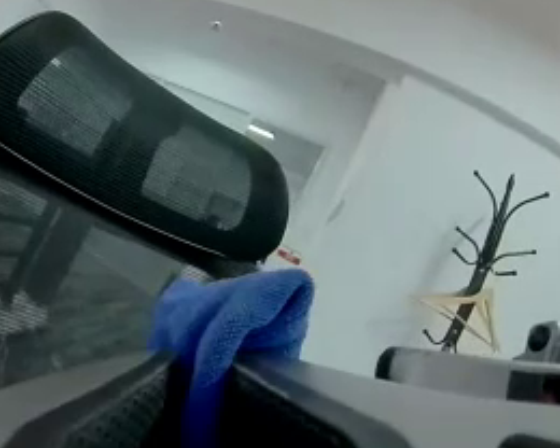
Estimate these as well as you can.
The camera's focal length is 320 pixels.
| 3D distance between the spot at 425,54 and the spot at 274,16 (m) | 0.80 |
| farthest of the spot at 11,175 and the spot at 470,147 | spot at 470,147 |
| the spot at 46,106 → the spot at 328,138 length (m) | 3.39 |
